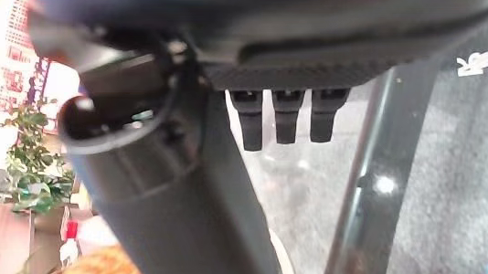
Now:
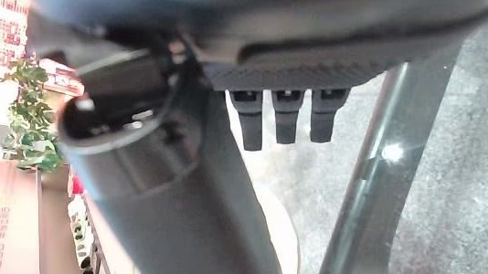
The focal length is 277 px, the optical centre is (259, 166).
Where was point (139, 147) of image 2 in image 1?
on the gripper
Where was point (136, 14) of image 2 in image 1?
on the gripper
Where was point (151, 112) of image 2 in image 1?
on the gripper
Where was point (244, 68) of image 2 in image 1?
on the gripper
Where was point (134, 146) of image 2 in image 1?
on the gripper
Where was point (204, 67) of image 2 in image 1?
on the gripper
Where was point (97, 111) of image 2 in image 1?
on the gripper
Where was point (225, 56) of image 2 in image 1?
on the gripper
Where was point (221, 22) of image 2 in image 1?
on the gripper
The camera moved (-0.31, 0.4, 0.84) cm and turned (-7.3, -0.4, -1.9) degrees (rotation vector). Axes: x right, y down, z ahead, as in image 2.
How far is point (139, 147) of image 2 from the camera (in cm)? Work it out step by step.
Same point in image 1: it moves with the camera, so can't triangulate
Depth ≈ 5.0 cm
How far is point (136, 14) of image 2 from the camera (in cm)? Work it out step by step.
Same point in image 1: it moves with the camera, so can't triangulate
Depth ≈ 4.7 cm
